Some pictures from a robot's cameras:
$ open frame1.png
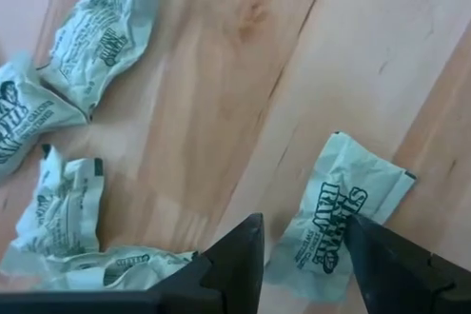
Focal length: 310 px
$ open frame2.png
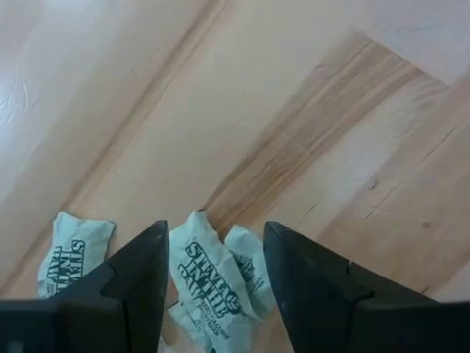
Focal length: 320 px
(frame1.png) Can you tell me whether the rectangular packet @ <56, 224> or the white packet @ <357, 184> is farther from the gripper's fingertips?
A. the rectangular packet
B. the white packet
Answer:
A. the rectangular packet
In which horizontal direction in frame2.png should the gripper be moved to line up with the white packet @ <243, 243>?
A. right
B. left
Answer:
A. right
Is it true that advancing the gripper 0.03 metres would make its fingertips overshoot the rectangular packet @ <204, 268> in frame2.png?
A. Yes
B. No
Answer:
A. Yes
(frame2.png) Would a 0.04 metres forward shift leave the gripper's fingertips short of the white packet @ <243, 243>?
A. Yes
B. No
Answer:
B. No
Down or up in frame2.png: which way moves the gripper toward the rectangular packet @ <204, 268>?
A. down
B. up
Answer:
A. down
